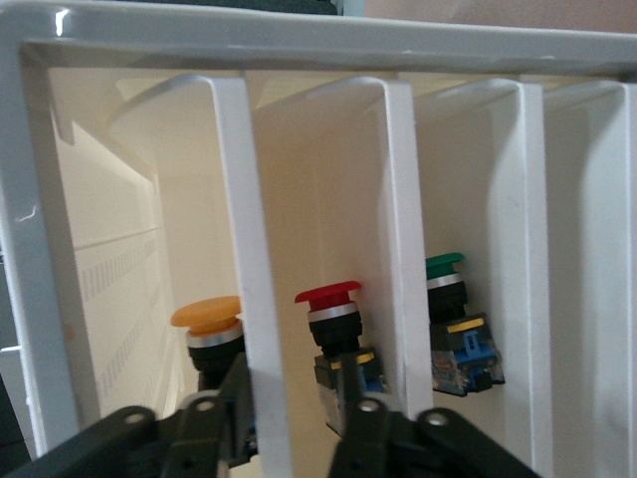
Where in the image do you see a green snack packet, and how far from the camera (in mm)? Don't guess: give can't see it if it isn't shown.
can't see it
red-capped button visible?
yes
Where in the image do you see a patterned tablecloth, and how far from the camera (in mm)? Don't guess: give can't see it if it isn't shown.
can't see it
